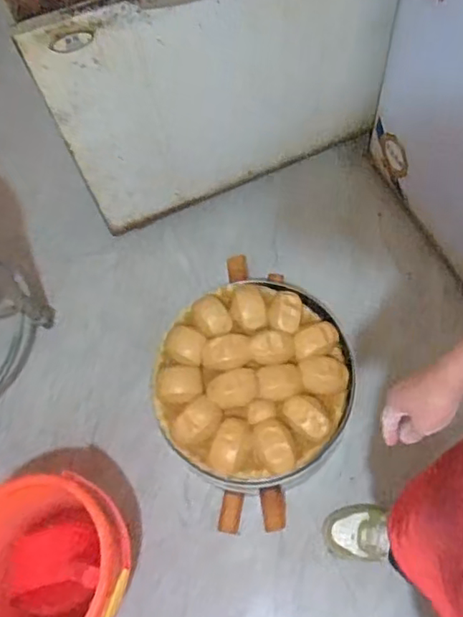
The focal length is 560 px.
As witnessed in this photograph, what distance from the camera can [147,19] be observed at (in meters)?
1.023

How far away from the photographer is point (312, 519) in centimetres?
136.2

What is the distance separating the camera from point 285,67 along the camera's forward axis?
1.293 meters

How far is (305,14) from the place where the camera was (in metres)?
1.174

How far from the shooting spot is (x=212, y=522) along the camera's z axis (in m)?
1.275

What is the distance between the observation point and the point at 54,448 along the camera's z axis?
1.384m

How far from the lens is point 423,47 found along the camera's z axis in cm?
117.1

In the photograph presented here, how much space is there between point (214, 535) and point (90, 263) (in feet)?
2.619

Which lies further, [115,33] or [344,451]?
[344,451]

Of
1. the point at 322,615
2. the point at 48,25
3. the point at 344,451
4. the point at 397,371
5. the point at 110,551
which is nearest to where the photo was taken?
the point at 48,25

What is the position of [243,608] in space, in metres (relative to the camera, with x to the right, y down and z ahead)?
(0.029, 0.625, 1.286)

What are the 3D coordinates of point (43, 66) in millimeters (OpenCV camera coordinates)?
(-356, -458, 1023)

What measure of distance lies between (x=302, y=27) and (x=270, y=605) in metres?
1.271

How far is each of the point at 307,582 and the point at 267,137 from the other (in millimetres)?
1068

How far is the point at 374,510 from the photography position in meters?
1.275

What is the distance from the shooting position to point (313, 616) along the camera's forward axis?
4.204 feet

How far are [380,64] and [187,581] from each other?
130.1cm

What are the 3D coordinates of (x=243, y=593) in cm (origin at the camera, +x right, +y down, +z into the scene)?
(2.9, 60.0, 129.6)

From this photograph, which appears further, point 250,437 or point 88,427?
point 88,427

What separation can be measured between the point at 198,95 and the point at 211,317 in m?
0.517

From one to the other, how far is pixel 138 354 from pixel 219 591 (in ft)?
2.021

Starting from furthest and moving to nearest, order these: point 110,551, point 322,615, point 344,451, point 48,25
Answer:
1. point 344,451
2. point 322,615
3. point 110,551
4. point 48,25
